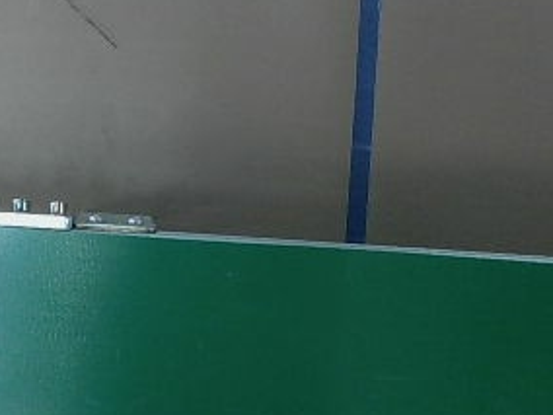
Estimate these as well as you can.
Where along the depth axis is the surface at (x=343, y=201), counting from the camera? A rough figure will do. 44 cm.
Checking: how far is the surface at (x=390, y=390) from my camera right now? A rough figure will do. Around 38 cm.
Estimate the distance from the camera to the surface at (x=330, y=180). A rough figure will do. Depth: 44 cm.
